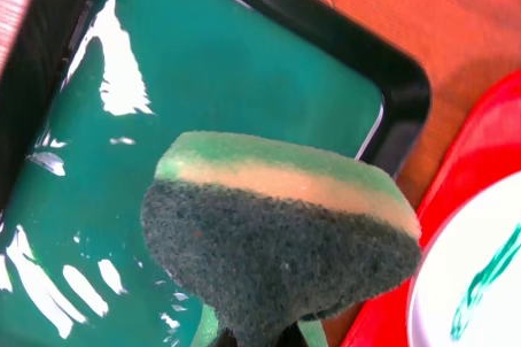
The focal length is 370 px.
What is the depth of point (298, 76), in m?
0.213
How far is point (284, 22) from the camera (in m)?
0.205
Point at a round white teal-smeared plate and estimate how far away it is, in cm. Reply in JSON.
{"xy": [519, 309], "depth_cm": 25.6}
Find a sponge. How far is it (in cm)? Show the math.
Location: (281, 229)
Edge pixels: (183, 134), (341, 311)
Size in the image = sqrt((341 - 183)**2 + (311 - 134)**2) = 237 px
Physical size ~ 5.0 cm
Depth = focal length * physical size / size in the image = 370 * 5.0 / 237 = 7.8 cm
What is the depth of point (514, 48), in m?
0.224
